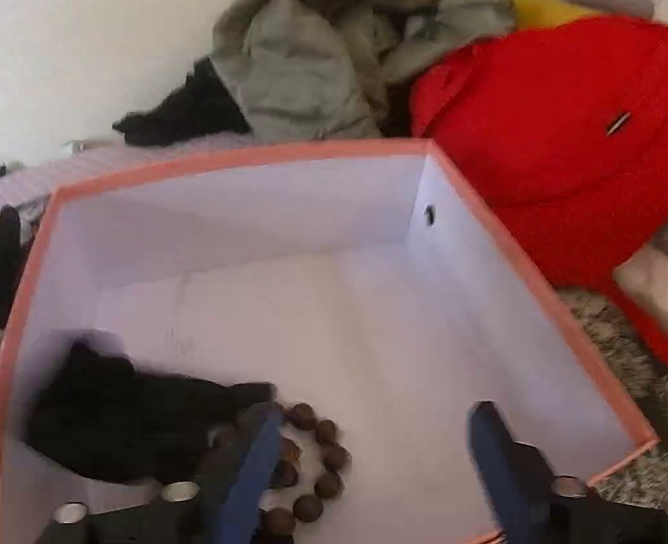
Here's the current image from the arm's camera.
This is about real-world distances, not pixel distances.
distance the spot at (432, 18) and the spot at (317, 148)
The real-world distance between the spot at (432, 18) and the spot at (317, 148) is approximately 0.311 m.

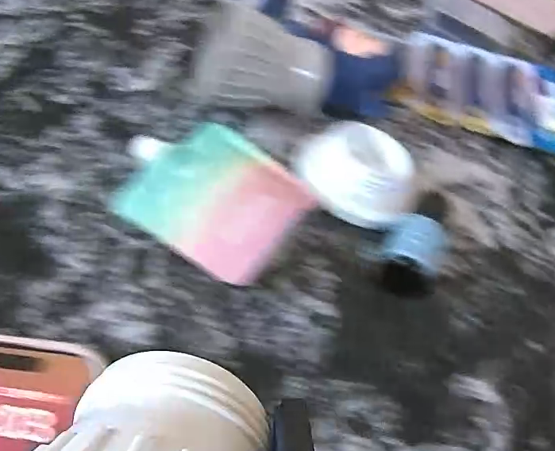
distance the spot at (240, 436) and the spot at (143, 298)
The real-world distance between the spot at (240, 436) and the spot at (143, 298) is approximately 0.101 m.

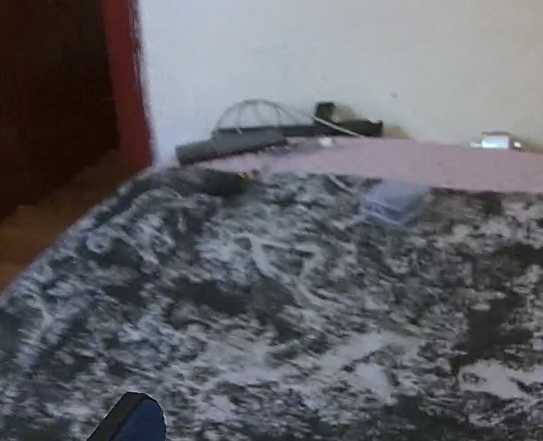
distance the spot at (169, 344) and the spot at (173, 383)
The real-world distance between the spot at (169, 344) and the spot at (173, 383) is approximately 0.044 m.

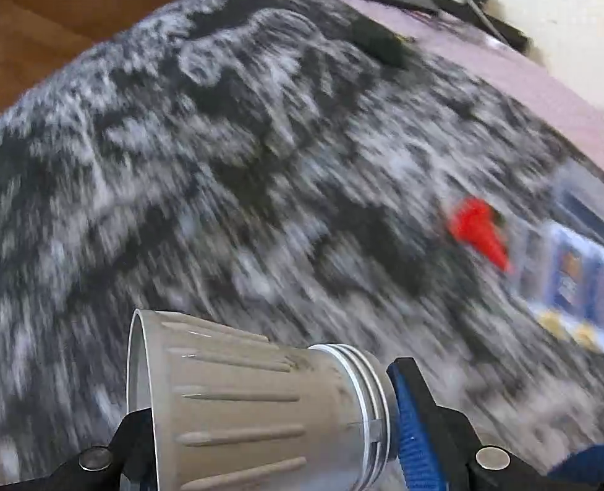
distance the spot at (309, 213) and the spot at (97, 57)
The real-world distance between the spot at (309, 213) and the spot at (97, 57) is approximately 0.194 m.

